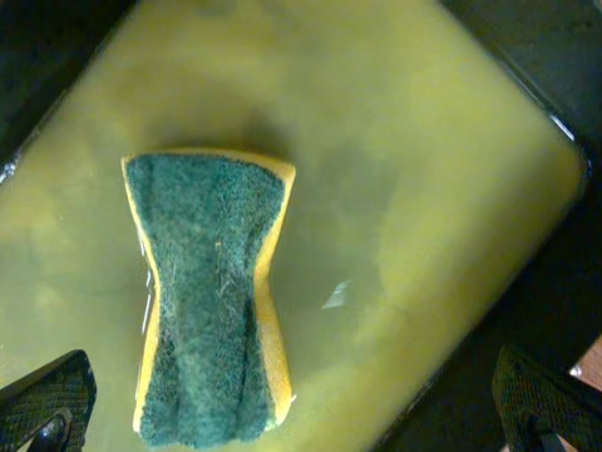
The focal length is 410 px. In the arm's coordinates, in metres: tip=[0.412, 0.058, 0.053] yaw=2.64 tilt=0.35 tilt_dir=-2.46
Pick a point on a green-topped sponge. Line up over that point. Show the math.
Green-topped sponge: at (208, 195)
Going straight down, the gripper lands at: (275, 306)
Gap right in the image ≈ -0.021 m
Gap up in the image ≈ 0.039 m
Image right, in the arm's axes = (cos(yaw), sin(yaw)) = (cos(2.64), sin(2.64)) = (-0.877, 0.481)
Image up, in the arm's axes = (-sin(yaw), cos(yaw)) = (-0.481, -0.877)
Move = gap right × image right + gap up × image up = -0.021 × (-0.877, 0.481) + 0.039 × (-0.481, -0.877) = (0.000, -0.044) m
New position = tip + move = (0.412, 0.058) + (0.000, -0.044) = (0.412, 0.014) m
Length of the move = √(0.000² + (-0.044)²) = 0.044 m
Lined up already (within 0.02 m)? 0.044 ≥ 0.02, so no
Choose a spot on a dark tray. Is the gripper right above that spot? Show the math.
Dark tray: at (562, 49)
Going straight down, the gripper lands at: (275, 306)
Gap right in the image ≈ 0.092 m
Gap up in the image ≈ 0.086 m
Image right, in the arm's axes = (cos(yaw), sin(yaw)) = (cos(2.64), sin(2.64)) = (-0.877, 0.481)
Image up, in the arm's axes = (-sin(yaw), cos(yaw)) = (-0.481, -0.877)
Move = gap right × image right + gap up × image up = 0.092 × (-0.877, 0.481) + 0.086 × (-0.481, -0.877) = (-0.122, -0.031) m
New position = tip + move = (0.412, 0.058) + (-0.122, -0.031) = (0.290, 0.027) m
Length of the move = √((-0.122)² + (-0.031)²) = 0.126 m
Lined up (within 0.02 m)? 0.126 ≥ 0.02, so no
